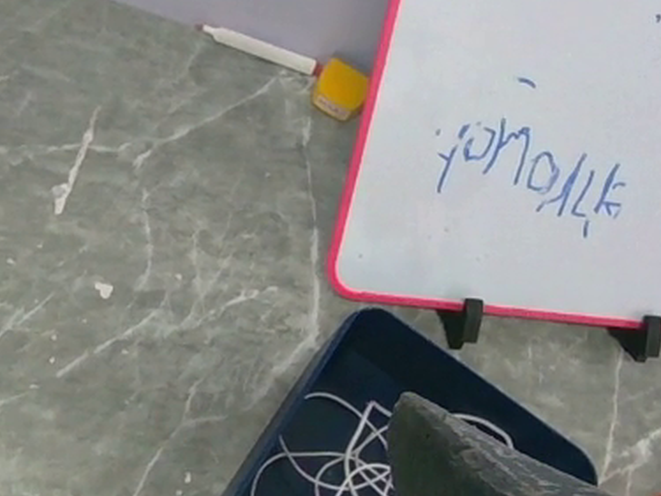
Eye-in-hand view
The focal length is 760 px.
What's the z-distance of point (145, 113) from the camera? Tell me briefly.
Estimated at 0.581 meters.
how far away is point (221, 376) from the camera in this shot
Tell me briefly.
0.488 meters, roughly.
what is distance of point (178, 225) to the camera
Tell me briefly.
Roughly 0.537 meters.
closest to cam between point (376, 412) and point (237, 161)? Tell me briefly.
Point (376, 412).
